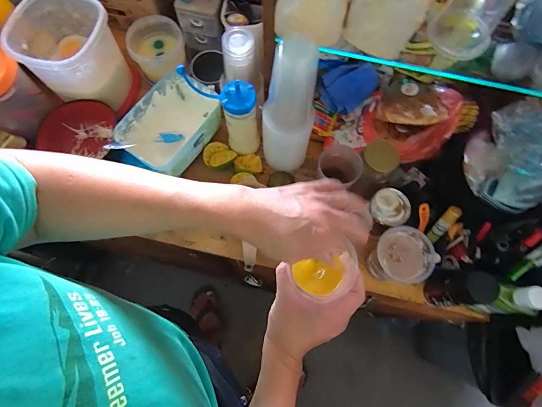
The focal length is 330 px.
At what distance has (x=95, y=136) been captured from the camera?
722 millimetres

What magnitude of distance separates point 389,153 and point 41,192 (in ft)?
1.651

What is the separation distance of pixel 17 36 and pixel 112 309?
586 millimetres

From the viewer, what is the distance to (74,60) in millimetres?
579

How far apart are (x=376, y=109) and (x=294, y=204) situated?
412 millimetres

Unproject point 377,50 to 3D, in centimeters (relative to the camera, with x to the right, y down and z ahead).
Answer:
(15.4, -22.1, 47.5)

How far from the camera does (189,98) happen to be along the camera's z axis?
759 mm

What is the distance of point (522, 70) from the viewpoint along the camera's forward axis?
1.537ft

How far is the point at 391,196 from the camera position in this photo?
23.17 inches

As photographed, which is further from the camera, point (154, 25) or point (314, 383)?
point (314, 383)

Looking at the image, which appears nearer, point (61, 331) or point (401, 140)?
point (61, 331)

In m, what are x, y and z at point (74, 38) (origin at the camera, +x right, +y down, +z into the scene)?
(-0.426, -0.359, 0.709)

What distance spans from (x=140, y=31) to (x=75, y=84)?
0.218m

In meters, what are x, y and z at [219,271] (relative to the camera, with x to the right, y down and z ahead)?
(-0.182, 0.239, 1.164)

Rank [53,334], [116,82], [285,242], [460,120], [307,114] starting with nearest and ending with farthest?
[53,334], [285,242], [307,114], [460,120], [116,82]

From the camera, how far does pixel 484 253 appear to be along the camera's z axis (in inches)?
22.21

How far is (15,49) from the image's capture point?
616 mm

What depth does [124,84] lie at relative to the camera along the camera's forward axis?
28.26 inches

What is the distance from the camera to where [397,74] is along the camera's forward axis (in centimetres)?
70.2

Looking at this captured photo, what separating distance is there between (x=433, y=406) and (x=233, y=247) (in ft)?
4.077

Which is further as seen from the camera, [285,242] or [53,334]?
[285,242]

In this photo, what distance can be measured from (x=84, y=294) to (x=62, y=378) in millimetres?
89

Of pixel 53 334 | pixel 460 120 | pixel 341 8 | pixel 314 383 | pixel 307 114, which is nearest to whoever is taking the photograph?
pixel 53 334
